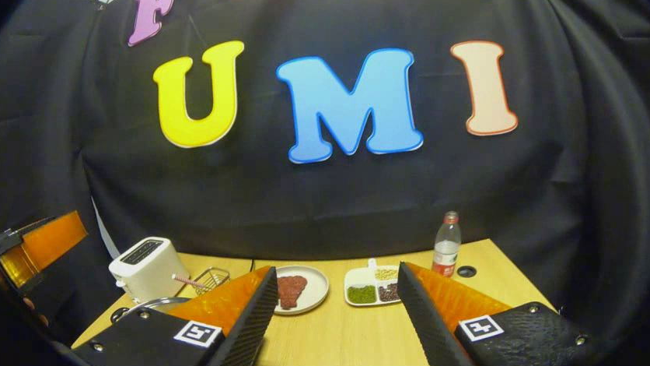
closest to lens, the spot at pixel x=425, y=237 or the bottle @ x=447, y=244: the bottle @ x=447, y=244
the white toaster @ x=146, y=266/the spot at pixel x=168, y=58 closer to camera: the white toaster @ x=146, y=266
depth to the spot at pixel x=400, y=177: 62.4 cm
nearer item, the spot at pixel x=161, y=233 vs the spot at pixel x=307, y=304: the spot at pixel x=307, y=304
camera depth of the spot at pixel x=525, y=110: 51.4 cm
